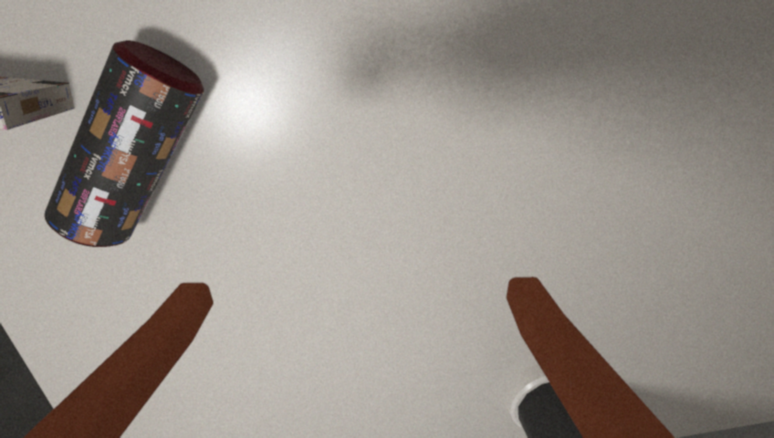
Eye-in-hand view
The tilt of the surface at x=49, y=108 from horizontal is 90 degrees.
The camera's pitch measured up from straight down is 26 degrees.
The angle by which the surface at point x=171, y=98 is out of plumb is 52 degrees.
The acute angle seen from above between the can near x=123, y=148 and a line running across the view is 55 degrees.
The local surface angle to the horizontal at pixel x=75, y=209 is 9 degrees.
